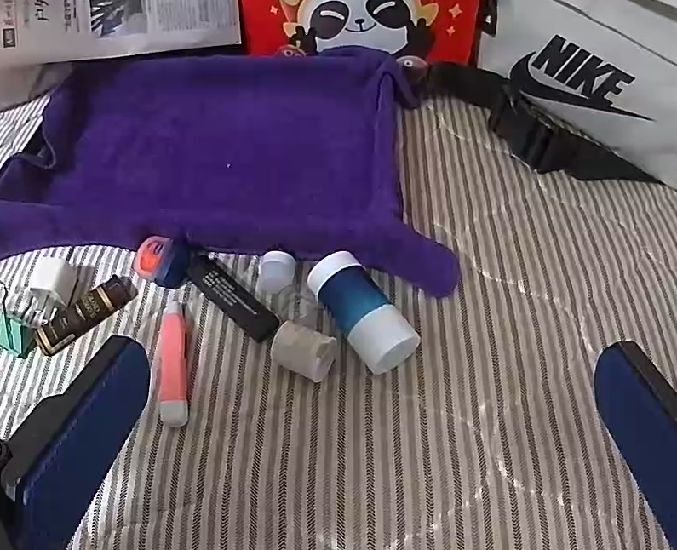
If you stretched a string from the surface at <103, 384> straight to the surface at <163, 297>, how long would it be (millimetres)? 278
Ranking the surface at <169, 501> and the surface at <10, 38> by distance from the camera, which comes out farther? surface at <10, 38>
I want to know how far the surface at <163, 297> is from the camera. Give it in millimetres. 358
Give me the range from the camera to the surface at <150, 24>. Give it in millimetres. 445
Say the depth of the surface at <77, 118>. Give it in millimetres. 458
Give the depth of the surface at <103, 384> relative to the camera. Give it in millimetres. 92
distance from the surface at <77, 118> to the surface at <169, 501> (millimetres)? 373
